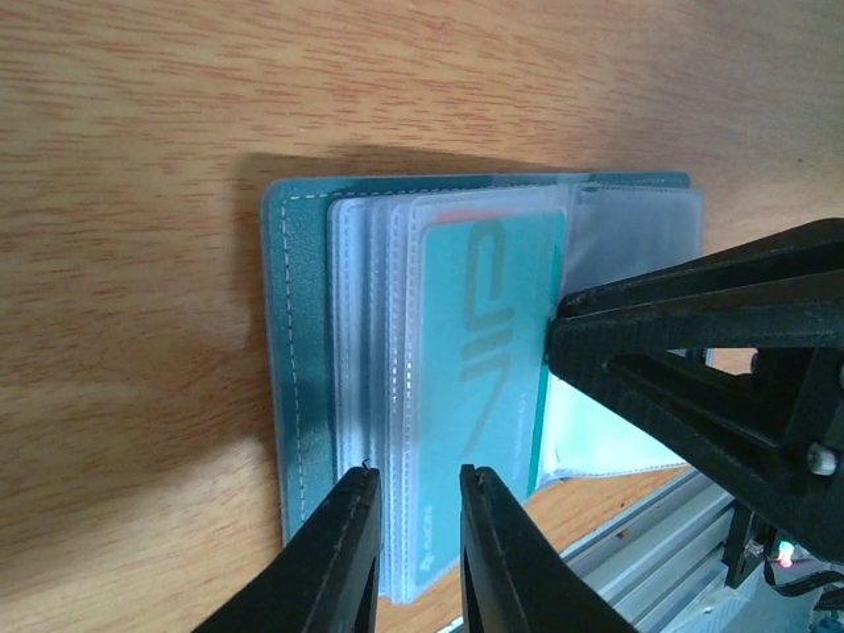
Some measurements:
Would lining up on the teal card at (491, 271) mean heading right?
Yes
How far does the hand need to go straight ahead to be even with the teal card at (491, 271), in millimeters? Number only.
38
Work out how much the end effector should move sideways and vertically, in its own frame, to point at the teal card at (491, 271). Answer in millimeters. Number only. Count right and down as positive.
15, -30
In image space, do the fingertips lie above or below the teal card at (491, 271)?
Below
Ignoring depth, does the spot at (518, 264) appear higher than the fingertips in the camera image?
Yes
